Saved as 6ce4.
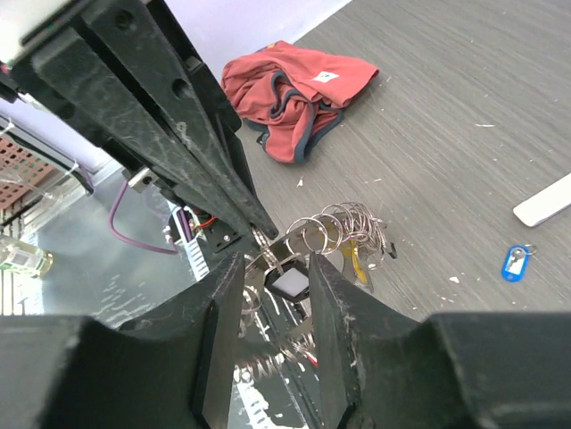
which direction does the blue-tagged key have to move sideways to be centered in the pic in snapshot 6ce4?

left

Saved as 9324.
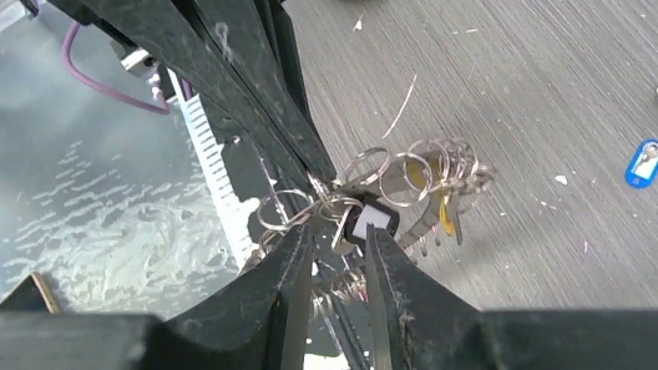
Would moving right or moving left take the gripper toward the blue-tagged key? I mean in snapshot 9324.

right

